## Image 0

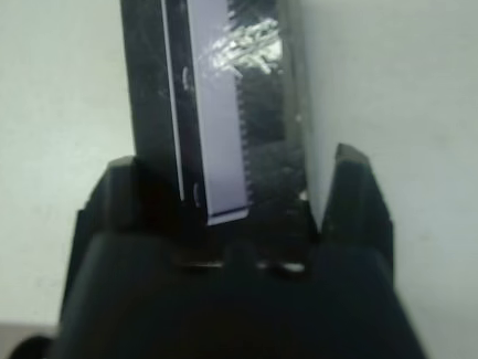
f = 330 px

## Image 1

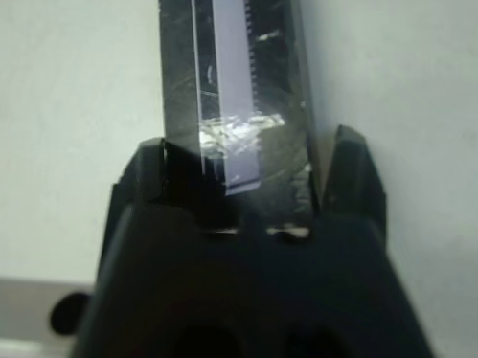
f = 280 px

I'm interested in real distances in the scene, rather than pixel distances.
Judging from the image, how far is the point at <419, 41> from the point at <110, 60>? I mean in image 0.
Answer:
13.5 cm
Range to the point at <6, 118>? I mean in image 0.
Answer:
14.3 cm
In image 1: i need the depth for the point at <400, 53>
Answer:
10.2 cm
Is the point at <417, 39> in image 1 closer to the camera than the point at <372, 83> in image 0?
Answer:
Yes
